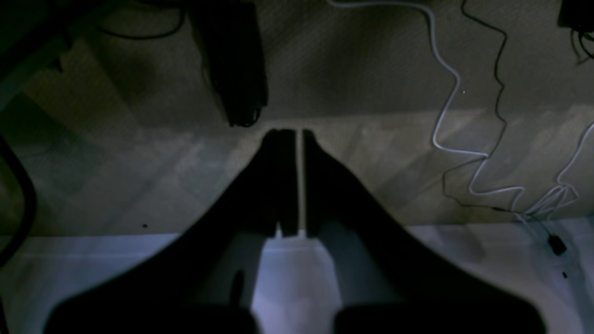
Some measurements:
Note to self: check how much farther the surface at [127, 249] is from the camera than the surface at [119, 119].
A) 21.2 centimetres
B) 44.7 centimetres
B) 44.7 centimetres
How far off is the surface at [431, 193] from whoever took this picture?
A) 179.0 centimetres
B) 98.1 centimetres
C) 326.4 centimetres
D) 53.8 centimetres
B) 98.1 centimetres
What's the range from the camera to the surface at [149, 26]?
A) 52.4 centimetres
B) 102.2 centimetres
A) 52.4 centimetres
